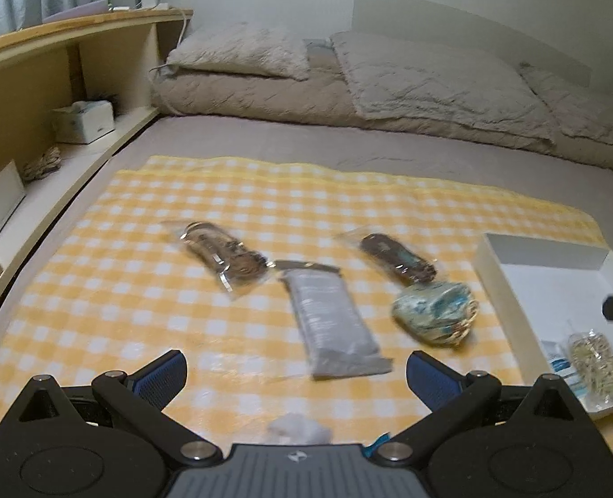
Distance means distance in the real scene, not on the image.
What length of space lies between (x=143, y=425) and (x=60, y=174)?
0.626 metres

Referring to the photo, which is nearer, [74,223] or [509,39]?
[74,223]

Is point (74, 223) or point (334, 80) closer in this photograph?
point (74, 223)

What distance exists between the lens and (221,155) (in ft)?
2.037

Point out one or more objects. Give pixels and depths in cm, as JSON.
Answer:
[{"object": "white box", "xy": [498, 280], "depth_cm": 35.5}, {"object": "cloth", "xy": [118, 307], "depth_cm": 30.8}, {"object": "white crumpled wad", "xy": [297, 430], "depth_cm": 21.0}, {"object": "brown packet", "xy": [226, 257], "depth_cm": 37.1}, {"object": "tissue box", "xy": [83, 119], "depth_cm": 56.4}, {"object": "dark packet", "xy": [397, 257], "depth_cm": 41.4}]

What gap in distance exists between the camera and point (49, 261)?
13.47 inches

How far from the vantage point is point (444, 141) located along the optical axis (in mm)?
816

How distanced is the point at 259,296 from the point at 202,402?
13.7 centimetres

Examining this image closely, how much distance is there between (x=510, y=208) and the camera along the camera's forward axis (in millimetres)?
557

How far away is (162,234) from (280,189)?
0.206m

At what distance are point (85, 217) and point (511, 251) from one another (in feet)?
2.070

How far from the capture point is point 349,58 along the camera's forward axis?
2.800 ft

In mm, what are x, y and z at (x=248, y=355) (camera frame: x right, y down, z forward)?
(-53, 97, 291)

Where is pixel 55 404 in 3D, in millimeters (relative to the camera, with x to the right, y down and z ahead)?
(-67, 40, 62)

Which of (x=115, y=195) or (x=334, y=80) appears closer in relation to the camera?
(x=115, y=195)

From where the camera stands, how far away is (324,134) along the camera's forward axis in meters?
0.767

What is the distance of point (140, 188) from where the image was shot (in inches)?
19.49

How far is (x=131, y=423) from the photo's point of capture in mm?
63
